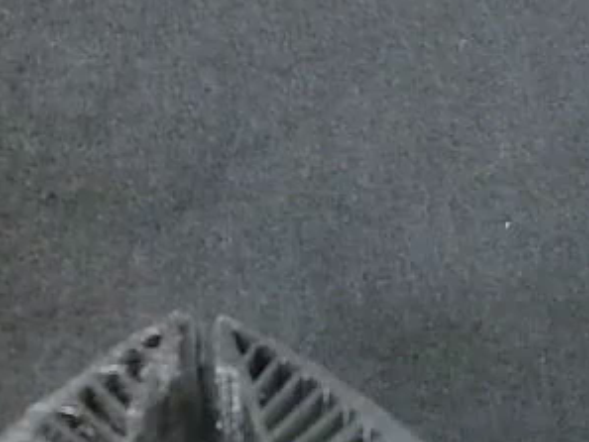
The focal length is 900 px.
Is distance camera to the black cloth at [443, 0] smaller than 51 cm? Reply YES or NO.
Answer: YES
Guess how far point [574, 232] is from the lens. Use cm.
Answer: Point [574, 232] sits about 20.3 cm away.
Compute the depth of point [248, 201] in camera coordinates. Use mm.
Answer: The camera is 195 mm from point [248, 201].
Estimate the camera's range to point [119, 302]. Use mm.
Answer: About 183 mm from the camera.
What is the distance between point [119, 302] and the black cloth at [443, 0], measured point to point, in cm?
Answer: Around 10.7 cm.
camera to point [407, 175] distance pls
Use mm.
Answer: Close to 202 mm.
